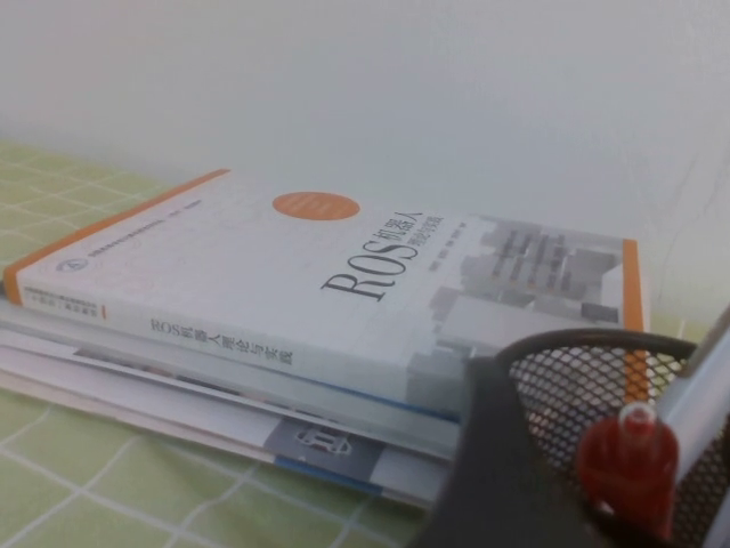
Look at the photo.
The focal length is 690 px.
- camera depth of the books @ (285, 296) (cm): 29.1
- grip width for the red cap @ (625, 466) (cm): 1.6
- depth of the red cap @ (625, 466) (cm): 11.0
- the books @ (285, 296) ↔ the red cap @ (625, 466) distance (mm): 196
